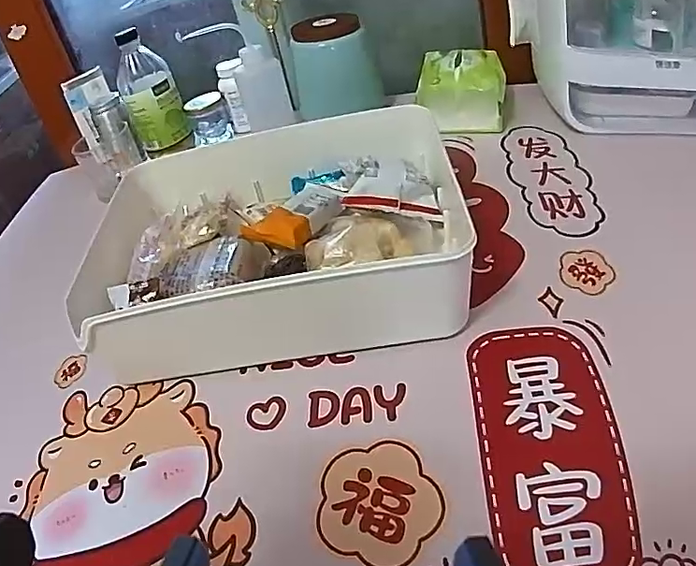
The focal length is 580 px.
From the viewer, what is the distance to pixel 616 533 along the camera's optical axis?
291 mm

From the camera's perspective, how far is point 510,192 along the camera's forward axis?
0.56m

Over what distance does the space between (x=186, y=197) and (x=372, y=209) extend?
0.23 meters

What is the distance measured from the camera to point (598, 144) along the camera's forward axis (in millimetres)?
616

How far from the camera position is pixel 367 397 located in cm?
40.4

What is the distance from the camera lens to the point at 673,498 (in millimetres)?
299

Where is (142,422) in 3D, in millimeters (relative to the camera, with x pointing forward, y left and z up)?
(425, 164, -107)

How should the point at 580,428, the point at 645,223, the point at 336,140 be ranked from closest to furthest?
the point at 580,428
the point at 645,223
the point at 336,140

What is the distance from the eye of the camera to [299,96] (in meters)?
0.74

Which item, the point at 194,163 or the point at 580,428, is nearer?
the point at 580,428

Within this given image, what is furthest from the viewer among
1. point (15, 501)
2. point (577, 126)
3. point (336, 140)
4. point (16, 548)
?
point (577, 126)

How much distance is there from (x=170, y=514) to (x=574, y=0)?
618 millimetres

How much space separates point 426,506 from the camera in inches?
13.03

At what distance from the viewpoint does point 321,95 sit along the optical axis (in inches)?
27.97

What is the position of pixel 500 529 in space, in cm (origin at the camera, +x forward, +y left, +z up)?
(31.0, -9.3, -14.4)

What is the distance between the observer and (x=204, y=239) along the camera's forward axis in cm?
51.8

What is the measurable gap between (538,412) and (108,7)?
77.4 cm

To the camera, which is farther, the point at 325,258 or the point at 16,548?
the point at 325,258

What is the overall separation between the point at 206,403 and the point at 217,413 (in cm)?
1.5

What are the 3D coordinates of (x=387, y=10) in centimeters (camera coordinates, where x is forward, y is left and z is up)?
(75.0, -5.7, 39.2)

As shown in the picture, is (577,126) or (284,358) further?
(577,126)

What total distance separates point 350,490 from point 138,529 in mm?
152

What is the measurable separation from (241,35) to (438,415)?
631 mm
